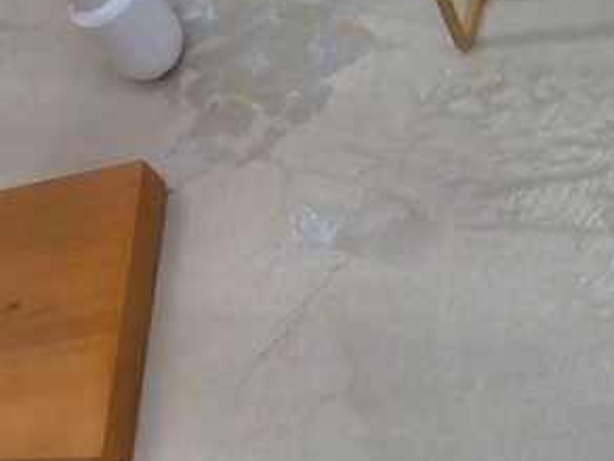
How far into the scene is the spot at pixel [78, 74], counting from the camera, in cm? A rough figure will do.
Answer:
43 centimetres, roughly.
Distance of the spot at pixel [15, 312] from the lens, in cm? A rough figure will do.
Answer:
The depth is 35 centimetres.
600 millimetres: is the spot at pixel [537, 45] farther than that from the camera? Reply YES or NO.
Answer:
NO.
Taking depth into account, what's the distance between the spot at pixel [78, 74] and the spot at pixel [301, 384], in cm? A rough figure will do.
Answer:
20 centimetres
